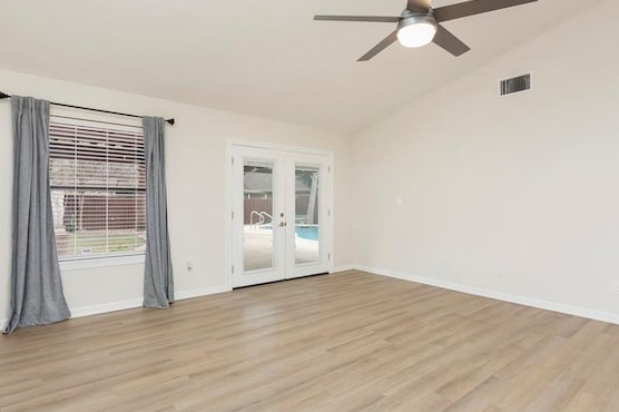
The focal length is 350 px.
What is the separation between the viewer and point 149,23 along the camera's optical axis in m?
3.14

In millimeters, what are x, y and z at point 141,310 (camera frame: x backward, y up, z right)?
(-4140, -1234, -1983)

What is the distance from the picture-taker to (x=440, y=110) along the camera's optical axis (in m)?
5.27

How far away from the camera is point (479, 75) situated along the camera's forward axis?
4.80m

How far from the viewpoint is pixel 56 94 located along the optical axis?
3.77 m

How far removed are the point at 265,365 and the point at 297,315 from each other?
4.03 ft

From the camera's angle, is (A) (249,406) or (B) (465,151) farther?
(B) (465,151)

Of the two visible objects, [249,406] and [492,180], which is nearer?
[249,406]

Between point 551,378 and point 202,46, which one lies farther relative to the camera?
point 202,46

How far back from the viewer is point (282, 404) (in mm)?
2189

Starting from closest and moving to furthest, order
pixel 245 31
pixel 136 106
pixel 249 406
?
pixel 249 406, pixel 245 31, pixel 136 106

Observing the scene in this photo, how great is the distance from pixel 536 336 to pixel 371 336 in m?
1.57

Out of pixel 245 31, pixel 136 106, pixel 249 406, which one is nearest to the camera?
pixel 249 406

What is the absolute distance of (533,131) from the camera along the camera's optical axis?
14.0 feet

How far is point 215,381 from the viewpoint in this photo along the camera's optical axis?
2.47 meters

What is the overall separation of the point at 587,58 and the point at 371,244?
155 inches

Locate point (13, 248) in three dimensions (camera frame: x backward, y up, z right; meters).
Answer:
(-3.48, -0.43, -2.93)

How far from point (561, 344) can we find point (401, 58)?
3.46 metres

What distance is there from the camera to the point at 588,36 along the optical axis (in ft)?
12.7

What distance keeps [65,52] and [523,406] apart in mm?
4730

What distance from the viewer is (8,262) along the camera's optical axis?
139 inches

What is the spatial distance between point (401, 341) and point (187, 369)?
1.84 m

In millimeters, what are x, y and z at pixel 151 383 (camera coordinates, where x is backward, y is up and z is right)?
(-2448, -1246, -1104)
